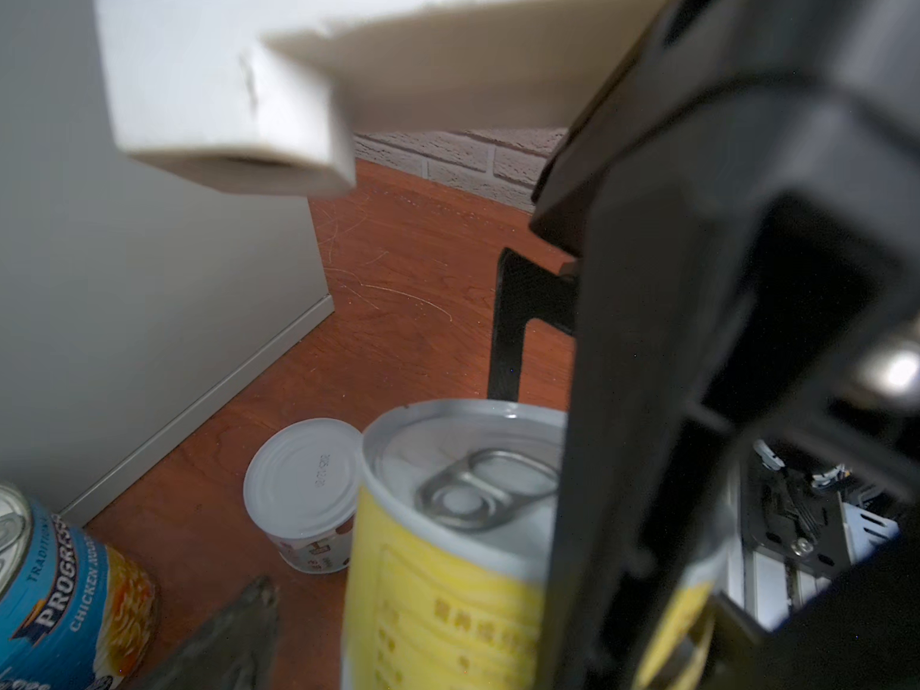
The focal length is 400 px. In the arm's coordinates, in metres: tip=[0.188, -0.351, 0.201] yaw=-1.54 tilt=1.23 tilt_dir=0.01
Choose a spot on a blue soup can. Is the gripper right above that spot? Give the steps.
Blue soup can: at (33, 601)
Where the gripper would land: (474, 595)
Offset right in the picture ~ -0.179 m
Offset up in the picture ~ 0.023 m
Picture right, in the arm's axes = (cos(yaw), sin(yaw)) = (cos(-1.54), sin(-1.54)) = (0.031, -1.000)
Picture up, in the arm's axes = (-sin(yaw), cos(yaw)) = (1.000, 0.031)
Move = offset right * picture right + offset up * picture up = -0.179 * (0.031, -1.000) + 0.023 * (1.000, 0.031) = (0.017, 0.180) m
Goal = tip + move = (0.188, -0.351) + (0.017, 0.180) = (0.205, -0.171) m
Distance to move = sqrt(0.017**2 + 0.180**2) = 0.181 m
Lined up (within 0.02 m)? 0.181 >= 0.02, so no
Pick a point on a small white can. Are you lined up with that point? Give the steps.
Small white can: at (303, 474)
Where the gripper would land: (474, 595)
Offset right in the picture ~ -0.099 m
Offset up in the picture ~ 0.099 m
Picture right, in the arm's axes = (cos(yaw), sin(yaw)) = (cos(-1.54), sin(-1.54)) = (0.031, -1.000)
Picture up, in the arm's axes = (-sin(yaw), cos(yaw)) = (1.000, 0.031)
Move = offset right * picture right + offset up * picture up = -0.099 * (0.031, -1.000) + 0.099 * (1.000, 0.031) = (0.096, 0.102) m
Goal = tip + move = (0.188, -0.351) + (0.096, 0.102) = (0.284, -0.249) m
Distance to move = sqrt(0.096**2 + 0.102**2) = 0.140 m
Lined up (within 0.02 m)? 0.140 >= 0.02, so no
